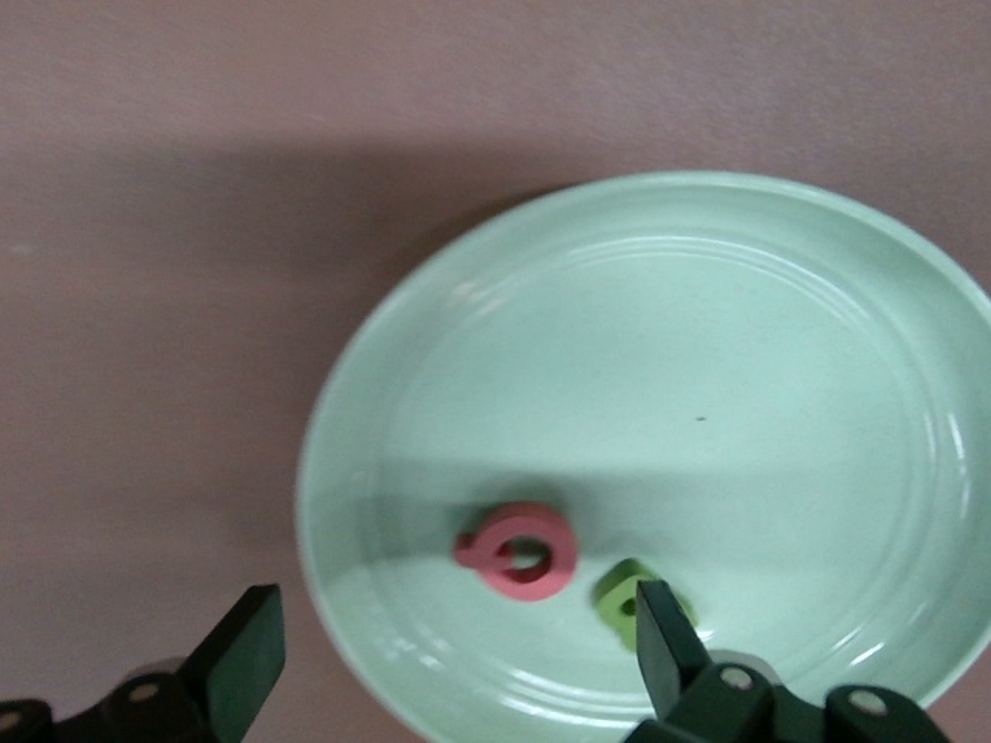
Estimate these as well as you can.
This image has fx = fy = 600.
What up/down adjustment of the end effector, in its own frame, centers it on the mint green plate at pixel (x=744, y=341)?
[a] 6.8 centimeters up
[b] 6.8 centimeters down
a
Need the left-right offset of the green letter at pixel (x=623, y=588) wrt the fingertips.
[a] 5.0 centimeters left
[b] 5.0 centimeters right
b
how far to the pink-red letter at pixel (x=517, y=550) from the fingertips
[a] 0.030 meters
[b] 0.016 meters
a
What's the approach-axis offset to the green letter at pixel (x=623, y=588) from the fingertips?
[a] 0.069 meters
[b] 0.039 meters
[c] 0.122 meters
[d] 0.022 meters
d
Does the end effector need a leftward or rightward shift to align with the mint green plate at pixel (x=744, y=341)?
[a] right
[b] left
a
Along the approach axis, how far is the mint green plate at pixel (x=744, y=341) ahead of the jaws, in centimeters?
0.6 centimeters
